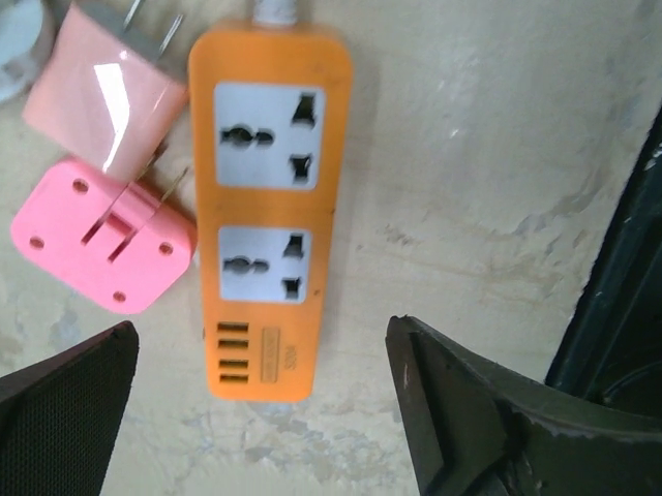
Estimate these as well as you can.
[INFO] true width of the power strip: 4.8 centimeters.
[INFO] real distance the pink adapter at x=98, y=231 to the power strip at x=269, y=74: 9.6 centimeters.
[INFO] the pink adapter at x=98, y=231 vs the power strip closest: The power strip.
